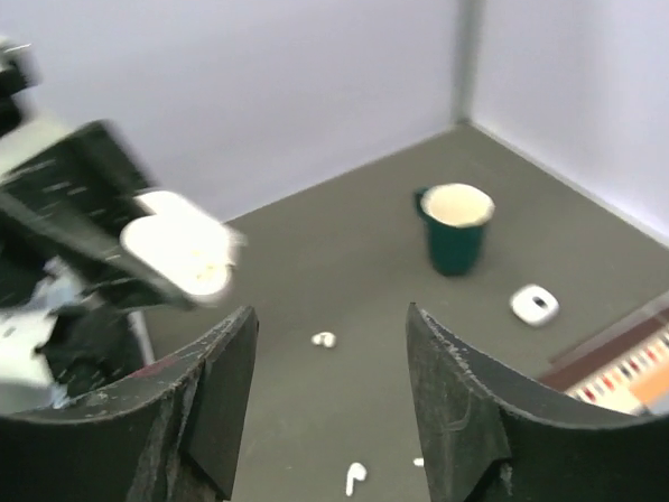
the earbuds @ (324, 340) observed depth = 57 centimetres
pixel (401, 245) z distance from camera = 68 centimetres
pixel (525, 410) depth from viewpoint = 7 centimetres
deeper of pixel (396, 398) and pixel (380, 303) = pixel (380, 303)
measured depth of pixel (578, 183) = 74 centimetres
